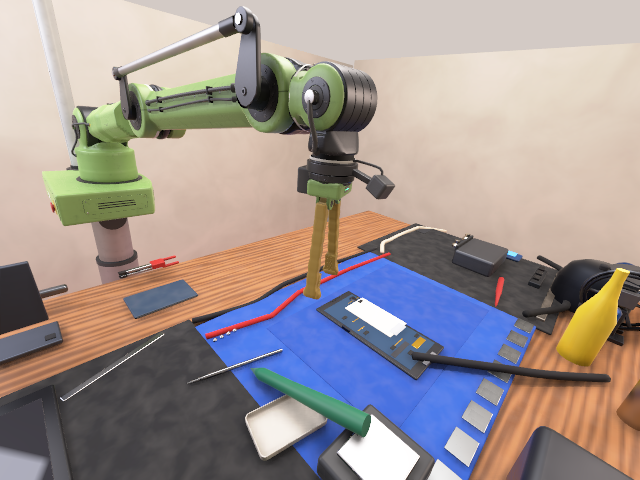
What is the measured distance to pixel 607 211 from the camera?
70.16 inches

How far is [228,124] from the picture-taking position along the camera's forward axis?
48.1 cm

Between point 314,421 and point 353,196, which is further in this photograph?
point 353,196

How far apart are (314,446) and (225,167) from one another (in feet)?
7.481

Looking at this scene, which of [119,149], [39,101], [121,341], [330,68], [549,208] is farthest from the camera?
[549,208]

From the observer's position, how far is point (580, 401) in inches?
26.74

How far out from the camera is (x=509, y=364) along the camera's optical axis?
0.751m

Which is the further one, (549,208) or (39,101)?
(549,208)

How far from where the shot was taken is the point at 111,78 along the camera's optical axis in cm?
171.6

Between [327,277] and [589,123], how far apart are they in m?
1.953

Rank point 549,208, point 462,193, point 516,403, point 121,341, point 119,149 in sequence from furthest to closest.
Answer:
point 462,193
point 549,208
point 119,149
point 121,341
point 516,403

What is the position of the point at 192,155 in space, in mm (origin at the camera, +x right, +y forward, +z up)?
(-977, 2199, 648)

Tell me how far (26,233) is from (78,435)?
1.789 m

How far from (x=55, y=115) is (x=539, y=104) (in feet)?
9.658

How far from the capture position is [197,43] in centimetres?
39.1

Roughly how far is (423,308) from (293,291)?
1.422ft

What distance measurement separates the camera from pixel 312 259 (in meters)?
0.405

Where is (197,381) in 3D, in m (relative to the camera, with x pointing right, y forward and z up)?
(-0.266, 0.623, -0.307)

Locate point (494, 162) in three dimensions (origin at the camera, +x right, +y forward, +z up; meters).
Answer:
(1.305, 2.145, 0.579)

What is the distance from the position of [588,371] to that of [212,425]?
95.0 centimetres

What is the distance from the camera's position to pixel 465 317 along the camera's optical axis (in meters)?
0.917

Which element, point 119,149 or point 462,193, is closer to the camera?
point 119,149

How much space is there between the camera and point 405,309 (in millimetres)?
929
